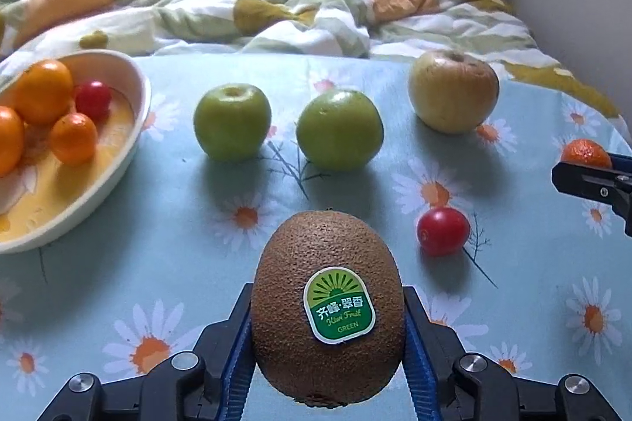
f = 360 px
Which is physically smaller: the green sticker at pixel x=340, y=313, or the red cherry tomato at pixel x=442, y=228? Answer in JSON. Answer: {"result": "green sticker"}
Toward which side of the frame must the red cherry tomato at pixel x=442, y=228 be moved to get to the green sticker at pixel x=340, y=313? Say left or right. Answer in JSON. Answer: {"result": "left"}
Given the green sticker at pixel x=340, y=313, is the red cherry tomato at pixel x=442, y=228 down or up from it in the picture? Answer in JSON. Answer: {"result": "up"}
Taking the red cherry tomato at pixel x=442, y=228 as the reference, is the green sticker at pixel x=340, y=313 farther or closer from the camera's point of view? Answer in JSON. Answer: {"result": "closer"}
